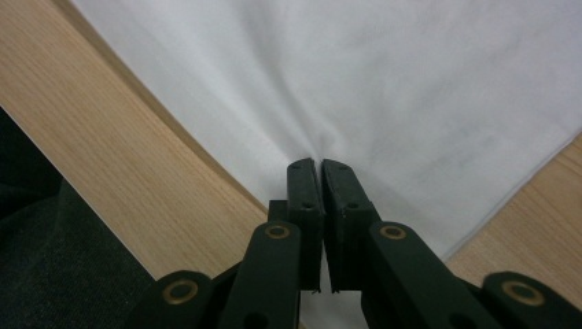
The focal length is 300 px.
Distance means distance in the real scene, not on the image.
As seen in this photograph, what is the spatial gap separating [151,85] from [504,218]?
156mm

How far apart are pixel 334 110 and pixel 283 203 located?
42mm

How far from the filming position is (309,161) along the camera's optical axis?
0.102 metres

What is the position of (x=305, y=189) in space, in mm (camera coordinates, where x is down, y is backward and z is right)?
(7, -84, 4)

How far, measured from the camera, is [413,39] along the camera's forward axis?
5.31 inches

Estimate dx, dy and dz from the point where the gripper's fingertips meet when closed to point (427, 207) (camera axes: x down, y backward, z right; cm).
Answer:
(1.1, -0.8, 4.7)

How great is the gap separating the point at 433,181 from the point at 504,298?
76 mm

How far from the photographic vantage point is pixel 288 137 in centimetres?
10.7

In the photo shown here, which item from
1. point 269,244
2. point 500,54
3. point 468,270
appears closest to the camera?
point 269,244

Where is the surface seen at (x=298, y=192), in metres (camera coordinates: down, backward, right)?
(0.008, -0.083, 0.002)

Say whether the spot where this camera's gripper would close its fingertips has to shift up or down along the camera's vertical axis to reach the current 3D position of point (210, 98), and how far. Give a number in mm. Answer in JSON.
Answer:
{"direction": "up", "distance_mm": 33}

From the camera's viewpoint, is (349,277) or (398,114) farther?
(398,114)

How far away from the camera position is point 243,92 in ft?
0.355

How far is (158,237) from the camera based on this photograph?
0.113 m

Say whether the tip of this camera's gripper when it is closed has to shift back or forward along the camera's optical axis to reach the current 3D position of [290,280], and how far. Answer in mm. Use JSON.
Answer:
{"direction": "back", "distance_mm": 57}

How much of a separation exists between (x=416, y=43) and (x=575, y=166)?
0.084 m

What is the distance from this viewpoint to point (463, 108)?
0.129m

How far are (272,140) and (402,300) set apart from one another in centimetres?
6.7

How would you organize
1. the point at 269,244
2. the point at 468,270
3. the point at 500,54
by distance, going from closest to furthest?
the point at 269,244 < the point at 468,270 < the point at 500,54

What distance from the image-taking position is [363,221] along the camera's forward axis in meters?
0.075

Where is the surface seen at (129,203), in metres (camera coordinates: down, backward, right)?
(0.015, -0.116, -0.063)

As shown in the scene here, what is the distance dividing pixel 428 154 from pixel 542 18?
0.090m

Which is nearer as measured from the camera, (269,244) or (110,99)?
(269,244)

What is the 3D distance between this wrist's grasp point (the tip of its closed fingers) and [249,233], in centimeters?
3.2

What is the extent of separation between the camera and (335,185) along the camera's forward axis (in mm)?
86

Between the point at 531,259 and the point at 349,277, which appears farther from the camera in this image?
the point at 531,259

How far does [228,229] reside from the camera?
11.5 centimetres
